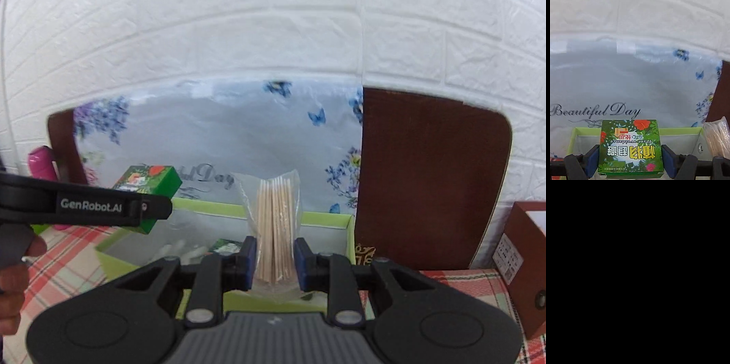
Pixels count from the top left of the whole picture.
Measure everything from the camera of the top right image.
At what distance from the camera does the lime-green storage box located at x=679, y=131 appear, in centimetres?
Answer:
approximately 31.9 centimetres
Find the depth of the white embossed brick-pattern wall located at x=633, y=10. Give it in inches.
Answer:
approximately 9.0 inches
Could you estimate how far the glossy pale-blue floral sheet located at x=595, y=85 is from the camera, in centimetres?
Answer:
approximately 24.8 centimetres
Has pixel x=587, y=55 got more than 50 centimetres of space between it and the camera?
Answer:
no
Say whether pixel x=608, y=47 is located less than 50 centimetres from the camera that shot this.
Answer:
yes
